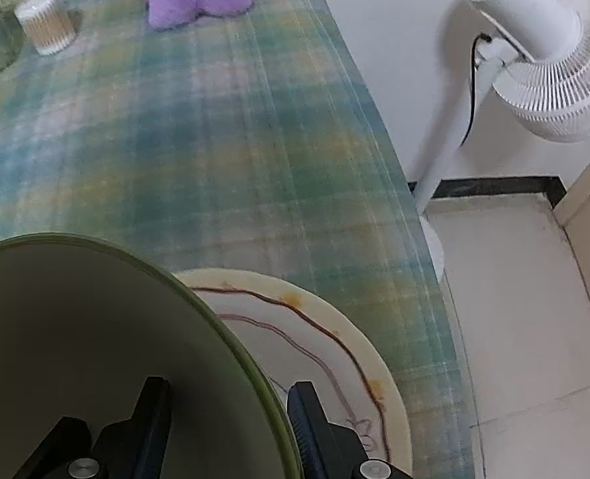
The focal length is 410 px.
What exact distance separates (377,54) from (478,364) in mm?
760

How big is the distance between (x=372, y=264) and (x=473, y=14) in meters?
0.605

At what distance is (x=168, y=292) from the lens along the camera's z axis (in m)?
0.079

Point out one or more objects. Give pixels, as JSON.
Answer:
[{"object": "white floor fan", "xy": [555, 53]}]

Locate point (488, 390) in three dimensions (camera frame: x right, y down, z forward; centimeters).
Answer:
(50.7, 36.1, 91.1)

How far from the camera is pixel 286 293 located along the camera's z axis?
0.696 ft

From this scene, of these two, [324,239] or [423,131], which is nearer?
[324,239]

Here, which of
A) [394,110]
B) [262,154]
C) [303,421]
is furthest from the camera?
[394,110]

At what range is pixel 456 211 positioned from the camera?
45.18 inches

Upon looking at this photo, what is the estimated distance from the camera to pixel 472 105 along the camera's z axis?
578mm

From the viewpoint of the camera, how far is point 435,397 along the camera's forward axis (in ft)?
0.748

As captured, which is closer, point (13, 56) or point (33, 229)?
point (33, 229)

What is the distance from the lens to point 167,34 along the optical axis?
40.2cm

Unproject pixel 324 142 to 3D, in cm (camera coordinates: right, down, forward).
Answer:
(2.5, -7.7, 31.9)

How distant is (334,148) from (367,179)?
3.8 cm

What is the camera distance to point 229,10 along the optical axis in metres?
0.403

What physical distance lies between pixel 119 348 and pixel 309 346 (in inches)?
4.22

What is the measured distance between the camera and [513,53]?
0.484m
